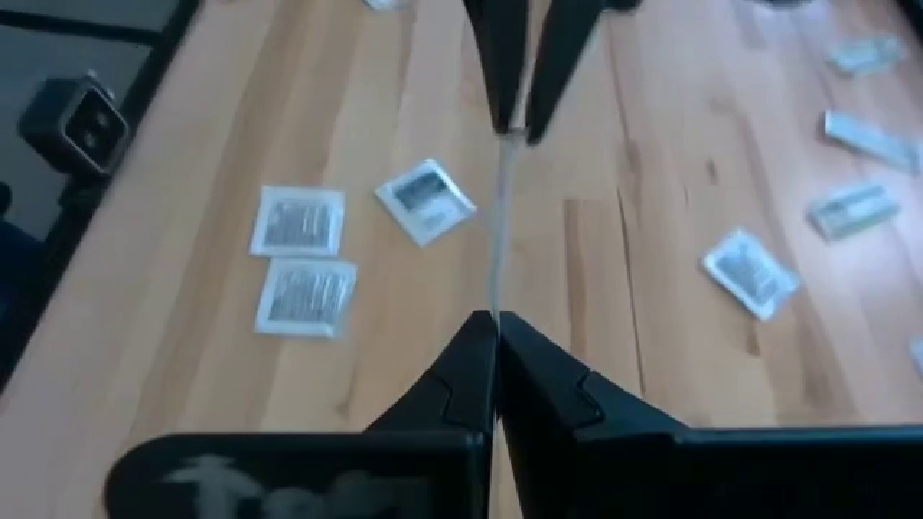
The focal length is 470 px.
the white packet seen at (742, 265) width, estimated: 6 cm
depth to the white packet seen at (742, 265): 34 cm
